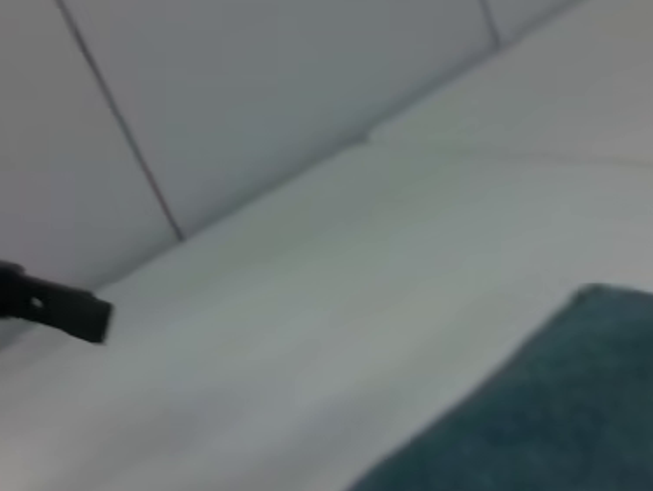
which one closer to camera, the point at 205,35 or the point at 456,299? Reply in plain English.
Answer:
Of the point at 205,35 and the point at 456,299, the one in front from the camera's view is the point at 456,299.
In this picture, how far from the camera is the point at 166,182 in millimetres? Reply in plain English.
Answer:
Measured from the camera, the point at 166,182 is 947 mm away.
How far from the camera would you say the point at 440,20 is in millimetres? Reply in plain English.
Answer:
From the lens, the point at 440,20 is about 1059 mm away.
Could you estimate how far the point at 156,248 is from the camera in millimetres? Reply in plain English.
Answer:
Measured from the camera, the point at 156,248 is 957 mm away.
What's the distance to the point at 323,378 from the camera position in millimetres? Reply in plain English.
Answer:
Looking through the camera, the point at 323,378 is about 624 mm away.
